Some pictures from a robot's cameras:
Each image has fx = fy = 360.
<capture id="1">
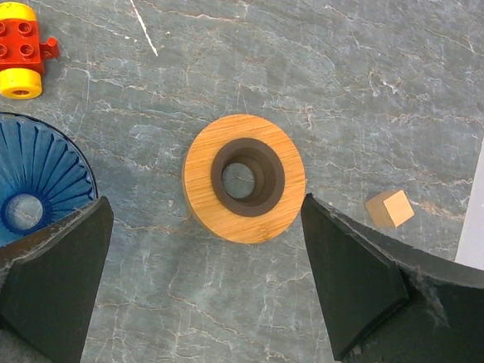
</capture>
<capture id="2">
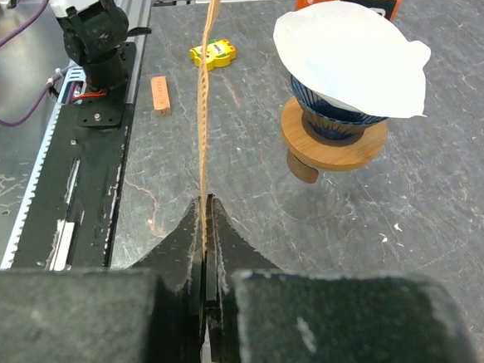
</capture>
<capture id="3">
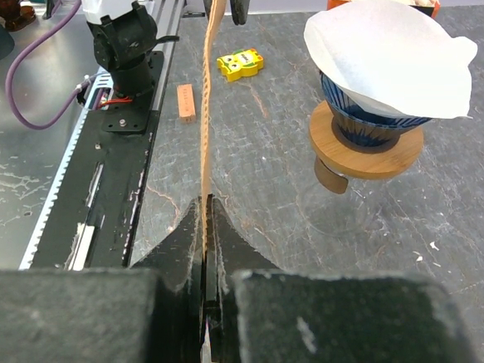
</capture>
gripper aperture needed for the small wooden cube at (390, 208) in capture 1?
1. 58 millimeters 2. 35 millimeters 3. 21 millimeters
2
